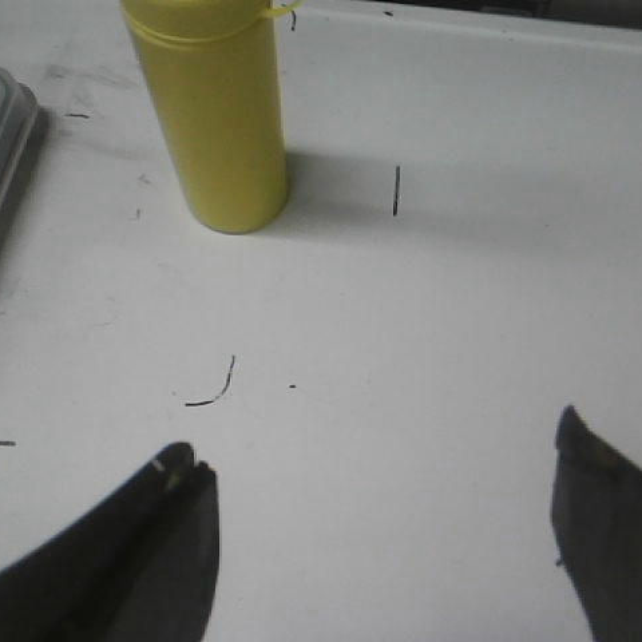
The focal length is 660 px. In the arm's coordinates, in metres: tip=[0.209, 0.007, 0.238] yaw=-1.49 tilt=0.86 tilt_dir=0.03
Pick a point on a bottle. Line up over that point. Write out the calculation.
Bottle: pixel (206, 52)
Going straight down, the gripper lands at: (361, 598)
Offset right in the picture ≈ -0.064 m
Offset up in the picture ≈ 0.196 m
Picture right, in the arm's axes = (cos(yaw), sin(yaw)) = (cos(-1.49), sin(-1.49)) = (0.081, -0.997)
Picture up, in the arm's axes = (-sin(yaw), cos(yaw)) = (0.997, 0.081)
Move = offset right × picture right + offset up × picture up = -0.064 × (0.081, -0.997) + 0.196 × (0.997, 0.081) = (0.190, 0.080) m
Target = tip + move = (0.209, 0.007) + (0.190, 0.080) = (0.399, 0.087) m
Length of the move = √(0.190² + 0.080²) = 0.206 m
Lined up already (within 0.02 m)? 0.206 ≥ 0.02, so no
